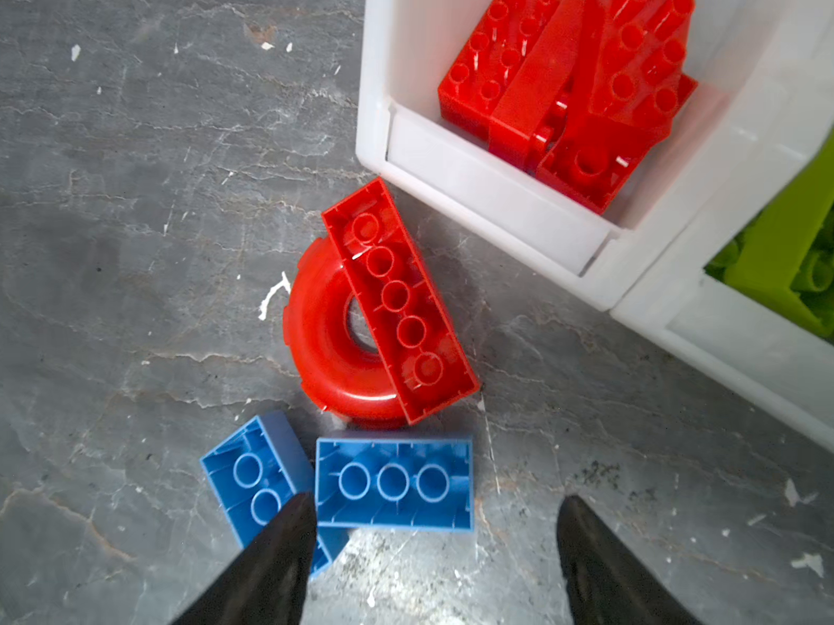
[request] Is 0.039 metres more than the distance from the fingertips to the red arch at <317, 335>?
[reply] No.
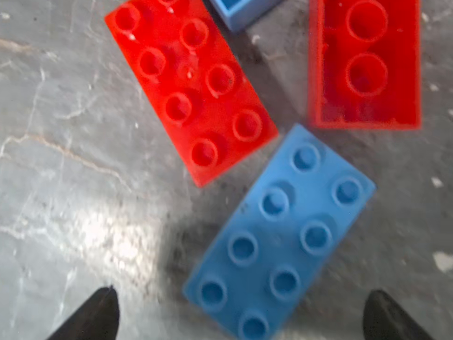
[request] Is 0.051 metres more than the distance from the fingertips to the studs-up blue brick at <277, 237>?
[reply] Yes.
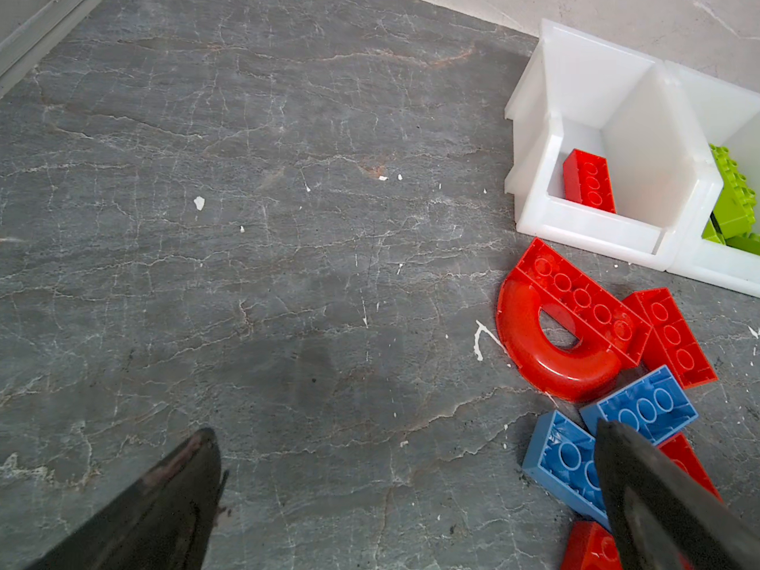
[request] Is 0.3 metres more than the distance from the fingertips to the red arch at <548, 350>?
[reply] Yes.
